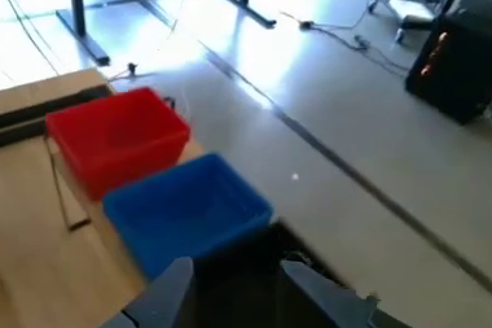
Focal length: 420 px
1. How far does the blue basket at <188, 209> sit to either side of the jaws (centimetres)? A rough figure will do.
left 2
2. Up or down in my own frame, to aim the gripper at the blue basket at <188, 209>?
down
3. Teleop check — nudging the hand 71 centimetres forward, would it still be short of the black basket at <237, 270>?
No
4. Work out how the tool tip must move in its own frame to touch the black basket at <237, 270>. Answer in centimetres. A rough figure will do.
right 3 / down 18 / forward 32
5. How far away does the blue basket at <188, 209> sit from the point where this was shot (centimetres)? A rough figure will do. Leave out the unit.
54
